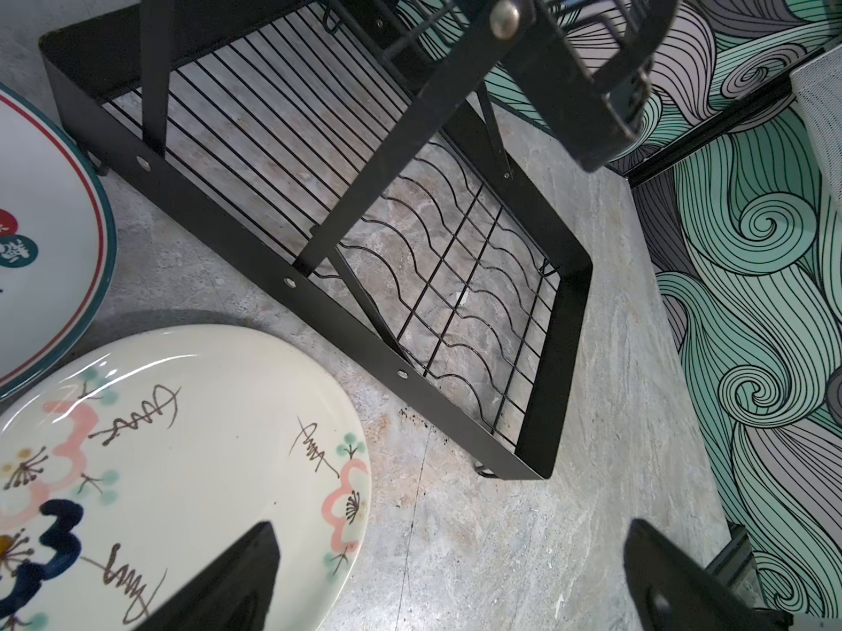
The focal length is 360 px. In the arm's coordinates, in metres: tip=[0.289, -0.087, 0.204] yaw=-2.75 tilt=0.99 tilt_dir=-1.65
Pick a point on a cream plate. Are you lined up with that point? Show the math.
Cream plate: pixel (167, 472)
Going straight down, the gripper lands at: (282, 505)
Error right in the picture ≈ -0.067 m
Error up in the picture ≈ 0.019 m
Picture right, in the arm's axes = (cos(yaw), sin(yaw)) = (cos(-2.75), sin(-2.75)) = (-0.924, -0.382)
Picture up, in the arm's axes = (-sin(yaw), cos(yaw)) = (0.382, -0.924)
Move = error right × picture right + error up × picture up = -0.067 × (-0.924, -0.382) + 0.019 × (0.382, -0.924) = (0.069, 0.008) m
Target = tip + move = (0.289, -0.087) + (0.069, 0.008) = (0.358, -0.079) m
Distance to move = √(0.069² + 0.008²) = 0.069 m
Lined up (within 0.02 m)? 0.069 ≥ 0.02, so no
